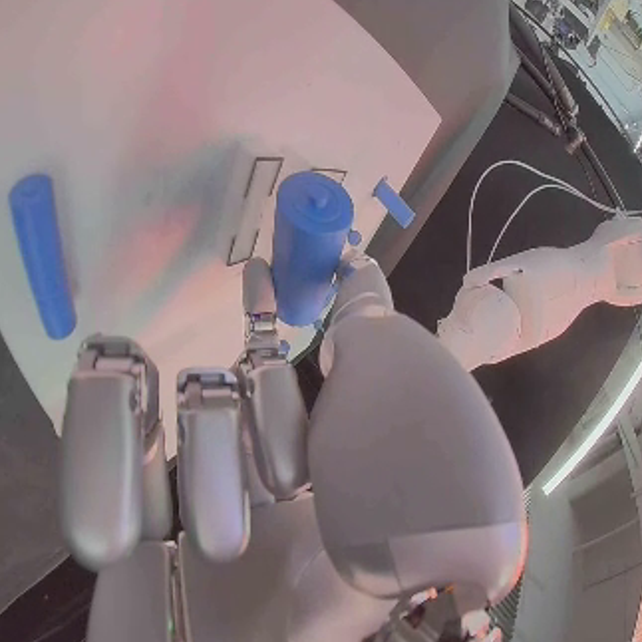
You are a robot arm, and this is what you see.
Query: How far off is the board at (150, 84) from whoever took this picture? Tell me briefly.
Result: Close to 6.7 centimetres.
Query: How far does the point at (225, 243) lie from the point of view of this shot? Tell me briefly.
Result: 14.4 centimetres, roughly.
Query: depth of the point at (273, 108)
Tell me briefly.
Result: 11.5 centimetres or so.
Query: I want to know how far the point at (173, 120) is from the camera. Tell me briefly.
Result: Roughly 8.3 centimetres from the viewpoint.
